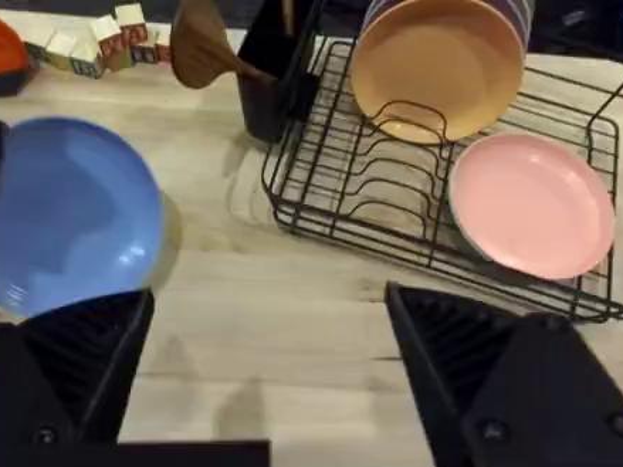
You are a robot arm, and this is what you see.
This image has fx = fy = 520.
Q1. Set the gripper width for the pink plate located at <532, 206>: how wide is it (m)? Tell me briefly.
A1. For the pink plate located at <532, 206>, the width is 0.182 meters.

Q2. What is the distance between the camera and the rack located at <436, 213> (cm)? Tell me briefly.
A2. The range from the camera to the rack located at <436, 213> is 59.4 centimeters.

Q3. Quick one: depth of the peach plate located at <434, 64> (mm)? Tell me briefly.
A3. Measured from the camera, the peach plate located at <434, 64> is 564 millimeters away.

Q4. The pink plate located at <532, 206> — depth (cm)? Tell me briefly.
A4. In this image, the depth of the pink plate located at <532, 206> is roughly 57.5 centimeters.

